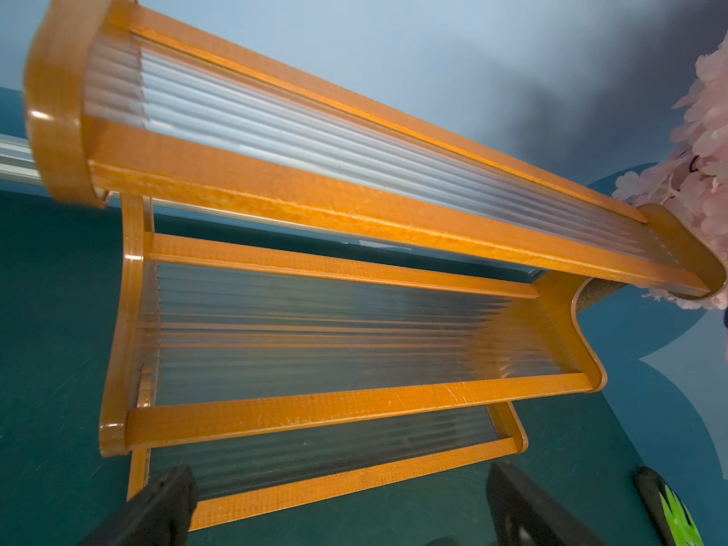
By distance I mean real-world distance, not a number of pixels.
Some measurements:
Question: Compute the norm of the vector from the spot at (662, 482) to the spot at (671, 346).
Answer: 9.0 inches

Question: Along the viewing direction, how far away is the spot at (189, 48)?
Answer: 5.3 inches

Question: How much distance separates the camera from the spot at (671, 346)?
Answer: 24.2 inches

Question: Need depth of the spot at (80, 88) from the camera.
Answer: 2.9 inches

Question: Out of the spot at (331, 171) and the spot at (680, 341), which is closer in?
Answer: the spot at (331, 171)

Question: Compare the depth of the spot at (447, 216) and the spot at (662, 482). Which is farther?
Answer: the spot at (662, 482)

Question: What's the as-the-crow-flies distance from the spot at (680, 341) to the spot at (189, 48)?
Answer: 33.1 inches

